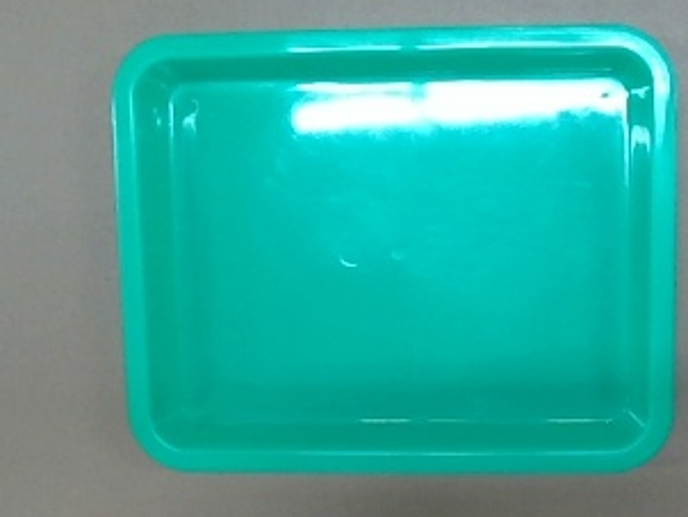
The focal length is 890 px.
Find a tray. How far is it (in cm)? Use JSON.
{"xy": [397, 238], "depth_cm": 55.0}
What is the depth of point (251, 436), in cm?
55.2
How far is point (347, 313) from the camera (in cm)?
55.6
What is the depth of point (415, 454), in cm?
53.3
